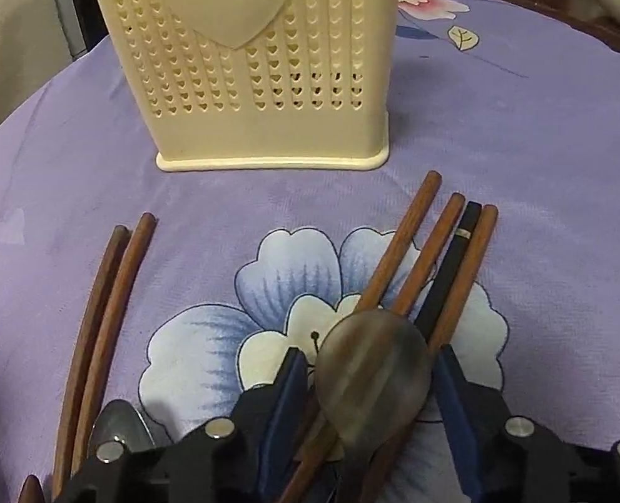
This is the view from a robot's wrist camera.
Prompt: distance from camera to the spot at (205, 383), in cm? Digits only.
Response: 13.0

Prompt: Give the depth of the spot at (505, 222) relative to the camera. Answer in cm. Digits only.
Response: 15.7

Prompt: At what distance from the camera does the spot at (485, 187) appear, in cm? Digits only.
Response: 17.2

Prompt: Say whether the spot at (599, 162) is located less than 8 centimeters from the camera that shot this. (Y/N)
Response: N

